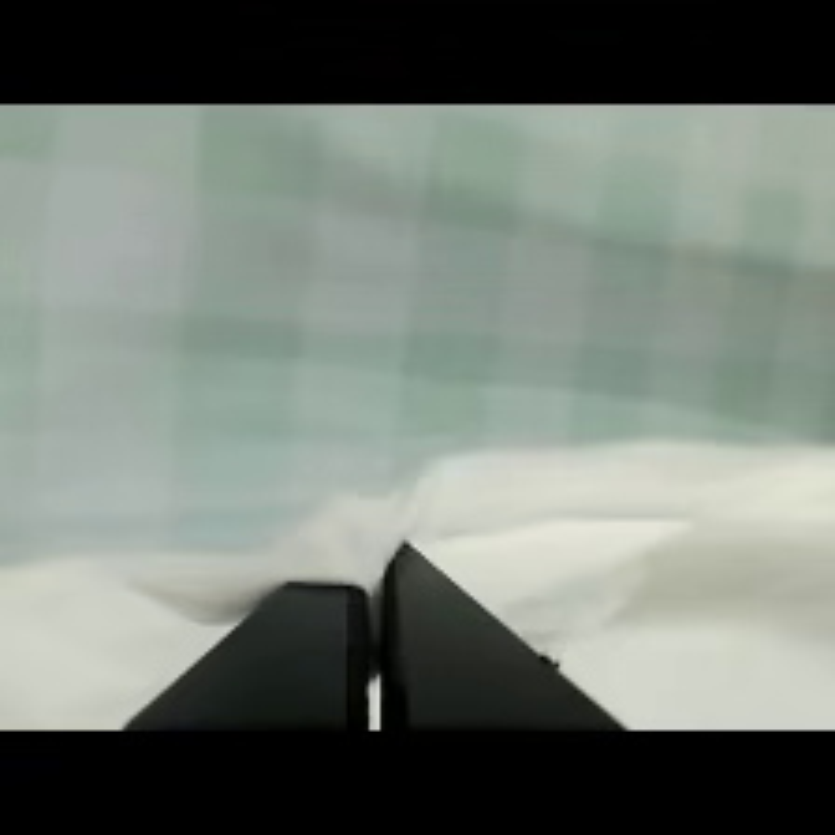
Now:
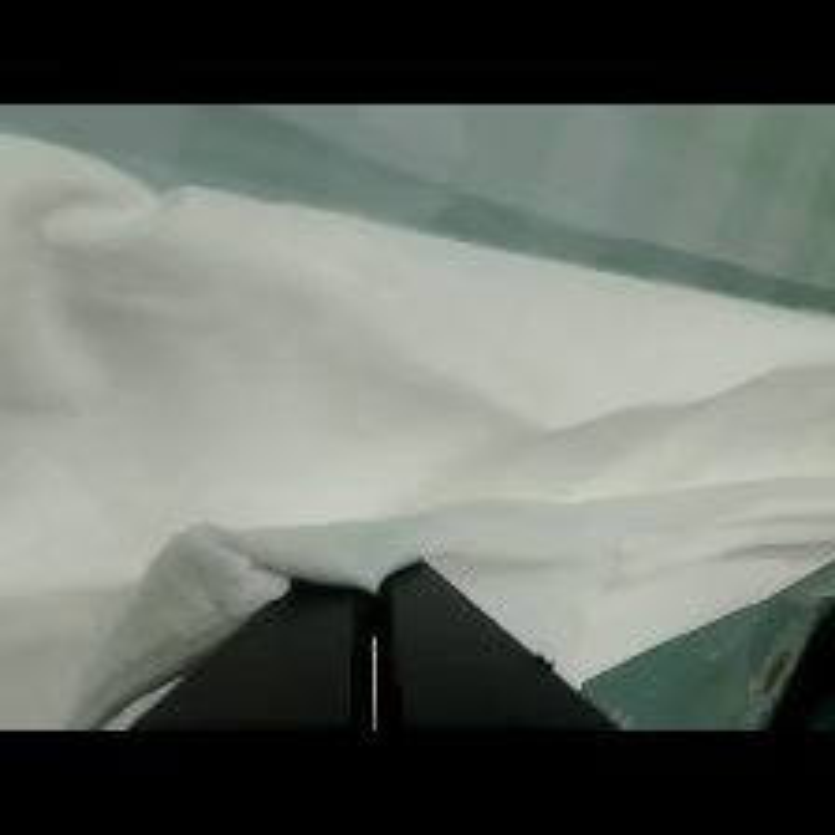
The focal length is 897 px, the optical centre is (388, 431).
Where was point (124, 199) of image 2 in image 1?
[130, 610]
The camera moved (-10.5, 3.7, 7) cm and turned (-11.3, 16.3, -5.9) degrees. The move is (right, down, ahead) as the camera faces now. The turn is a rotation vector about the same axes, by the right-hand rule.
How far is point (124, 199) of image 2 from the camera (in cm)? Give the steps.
In image 1: (130, 610)
Lens distortion: small
Without the rotation = (130, 610) rotated by (11.3, -16.3, 5.9) degrees = (-183, 397)
Disparity in x = -183 - 124 = -307 px
Pixels from centre = -183 - 388 = -571 px
Depth = (focal length * move right - pixels from centre * move ahead) / disparity = (897 * (-10.5) - (-571) * 7) / (-307) = (-9418.5 - (-3997)) / (-307) = -5421.5 / (-307) = 17.7 cm
